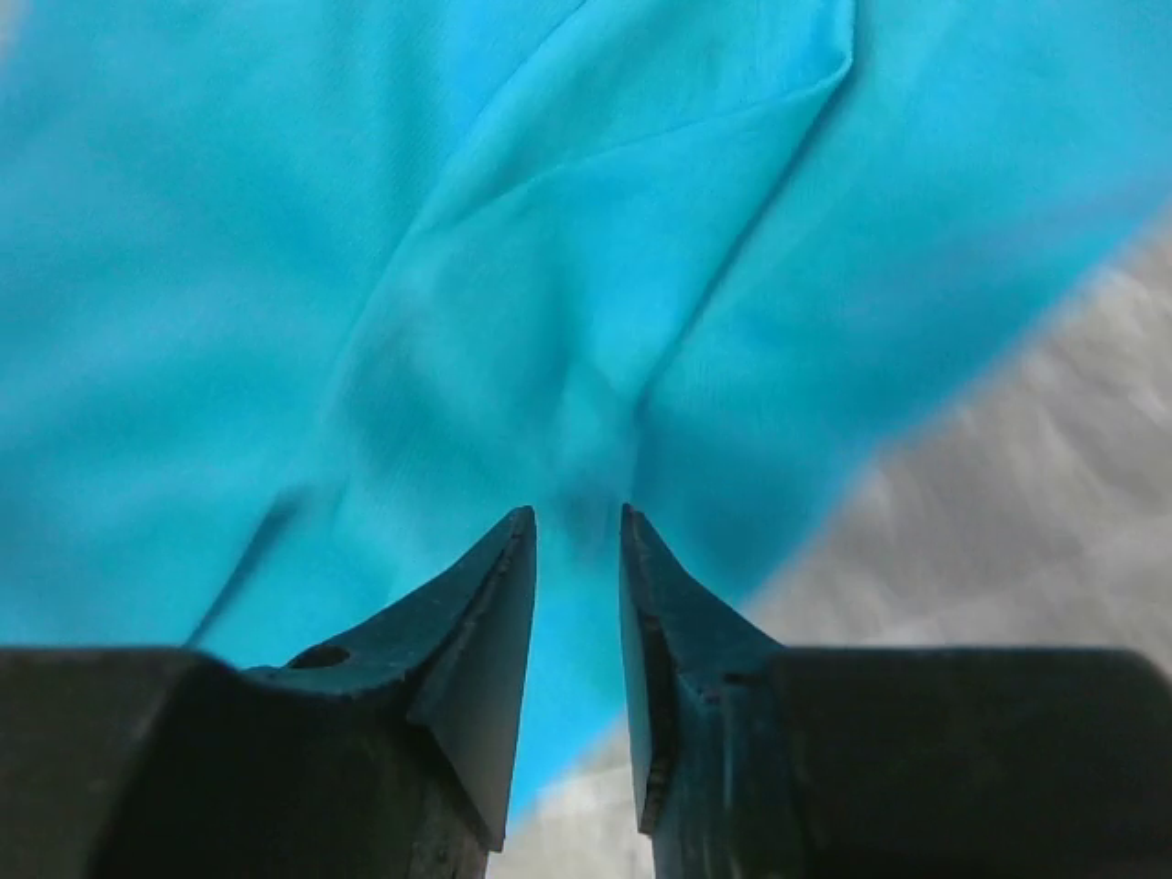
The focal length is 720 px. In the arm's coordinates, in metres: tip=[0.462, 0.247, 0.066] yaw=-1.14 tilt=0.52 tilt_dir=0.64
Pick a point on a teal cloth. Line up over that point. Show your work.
Teal cloth: pixel (368, 275)
Where the gripper would land: (595, 465)
Error right in the image ≈ -0.050 m
Error up in the image ≈ 0.046 m
Image right, in the arm's axes = (cos(yaw), sin(yaw)) = (cos(-1.14), sin(-1.14)) = (0.418, -0.909)
Image up, in the arm's axes = (-sin(yaw), cos(yaw)) = (0.909, 0.418)
Move = error right × image right + error up × image up = -0.050 × (0.418, -0.909) + 0.046 × (0.909, 0.418) = (0.021, 0.065) m
Target = tip + move = (0.462, 0.247) + (0.021, 0.065) = (0.483, 0.312) m
Length of the move = √(0.021² + 0.065²) = 0.068 m
Already lined up (within 0.02 m)? 0.068 ≥ 0.02, so no
